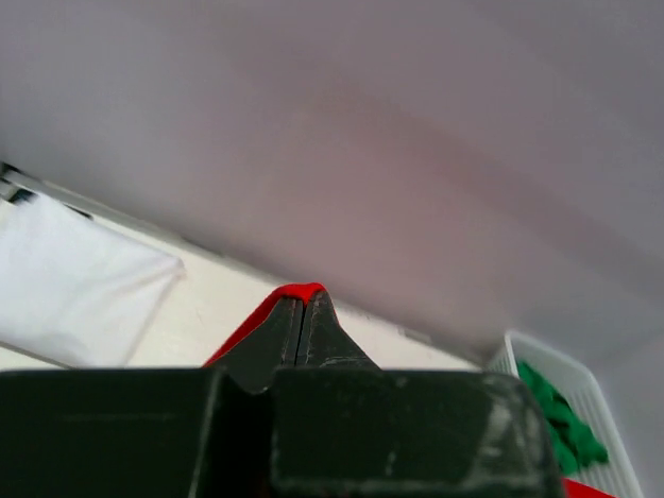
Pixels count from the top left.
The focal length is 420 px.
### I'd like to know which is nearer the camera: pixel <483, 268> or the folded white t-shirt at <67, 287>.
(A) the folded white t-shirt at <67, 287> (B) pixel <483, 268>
(A)

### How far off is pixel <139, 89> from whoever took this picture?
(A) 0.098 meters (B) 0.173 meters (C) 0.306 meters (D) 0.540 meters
(D)

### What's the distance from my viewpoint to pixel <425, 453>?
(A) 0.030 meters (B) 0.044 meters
(A)

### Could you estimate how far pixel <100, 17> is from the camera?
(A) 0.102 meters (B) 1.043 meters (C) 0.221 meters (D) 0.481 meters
(D)

